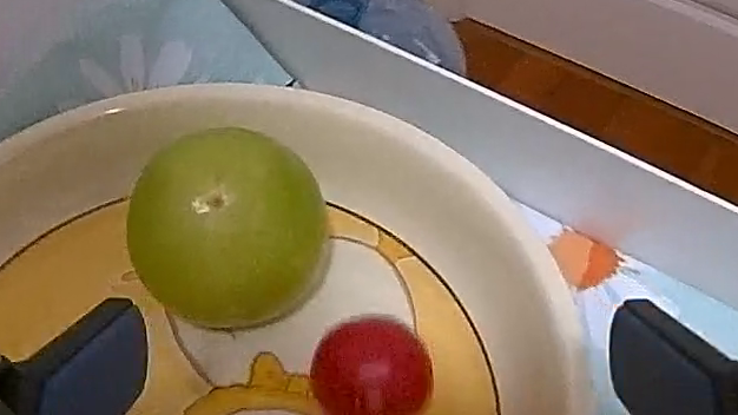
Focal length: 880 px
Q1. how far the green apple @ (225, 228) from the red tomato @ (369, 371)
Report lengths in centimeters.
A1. ~4.9 centimeters

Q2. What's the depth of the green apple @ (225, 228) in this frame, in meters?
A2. ~0.211 meters

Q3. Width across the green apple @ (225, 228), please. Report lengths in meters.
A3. ~0.052 meters

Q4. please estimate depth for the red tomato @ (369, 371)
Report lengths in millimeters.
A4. ~203 millimeters

